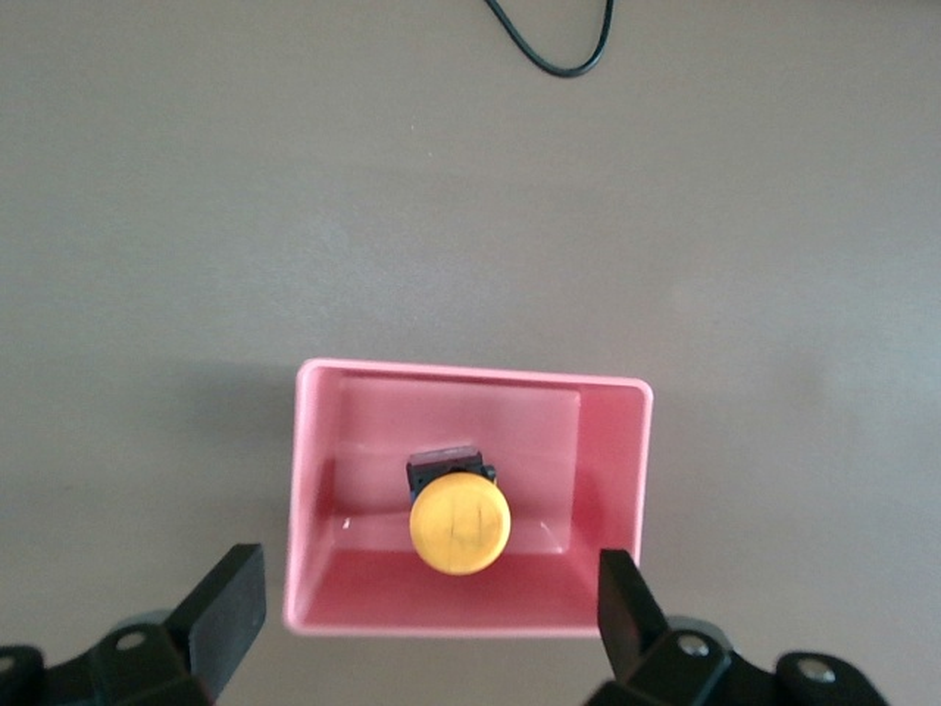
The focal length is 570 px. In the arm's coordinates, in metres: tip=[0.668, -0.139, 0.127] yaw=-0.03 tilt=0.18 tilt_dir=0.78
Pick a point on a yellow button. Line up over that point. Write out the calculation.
Yellow button: pixel (458, 524)
Spot straight below the gripper: (428, 516)
Error right in the picture ≈ 0.011 m
Error up in the picture ≈ -0.003 m
Picture right, in the arm's axes = (cos(yaw), sin(yaw)) = (cos(-0.03), sin(-0.03)) = (1.000, -0.030)
Picture up, in the arm's axes = (-sin(yaw), cos(yaw)) = (0.030, 1.000)
Move = error right × picture right + error up × picture up = 0.011 × (1.000, -0.030) + (-0.003) × (0.030, 1.000) = (0.011, -0.003) m
Target = tip + move = (0.668, -0.139) + (0.011, -0.003) = (0.679, -0.142) m
Length of the move = √(0.011² + (-0.003)²) = 0.011 m
Lined up before moving (within 0.02 m)? 0.011 < 0.02, so yes
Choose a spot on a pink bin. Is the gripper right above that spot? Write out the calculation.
Pink bin: pixel (312, 500)
Spot straight below the gripper: (428, 516)
Error right in the picture ≈ -0.048 m
Error up in the picture ≈ 0.000 m
Picture right, in the arm's axes = (cos(yaw), sin(yaw)) = (cos(-0.03), sin(-0.03)) = (1.000, -0.030)
Picture up, in the arm's axes = (-sin(yaw), cos(yaw)) = (0.030, 1.000)
Move = error right × picture right + error up × picture up = -0.048 × (1.000, -0.030) + 0.000 × (0.030, 1.000) = (-0.048, 0.001) m
Target = tip + move = (0.668, -0.139) + (-0.048, 0.001) = (0.620, -0.138) m
Length of the move = √((-0.048)² + 0.001²) = 0.048 m
Lined up (within 0.02 m)? 0.048 ≥ 0.02, so no
